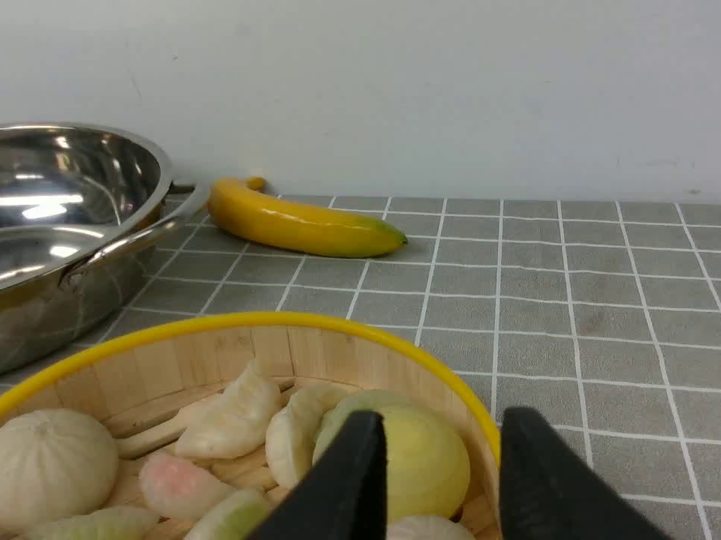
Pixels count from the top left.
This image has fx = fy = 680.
### Of the two, the grey tablecloth at [602, 301] and pixel [234, 119], which is closest to the camera?
The grey tablecloth at [602, 301]

### Check if the steamer at [248, 353] is closer to camera than pixel [22, 459].
No

### From where the camera stands, is pixel [78, 390] or pixel [421, 469] closer?
Pixel [421, 469]

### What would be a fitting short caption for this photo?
A toy kitchen scene with a basket of play food, a banana and a shiny metal pan.

### How far apart, point to point, are the grey tablecloth at [602, 301] and the steamer at [248, 353] (centimeters)?
About 21.1 cm

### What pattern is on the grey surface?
A grid of white lines

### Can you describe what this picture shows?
A round yellow-rimmed container of pale toy-like food sits in front of a metal pan and a yellow banana-shaped item, with dark gripper fingers at the bottom edge and a plain pale wall behind.

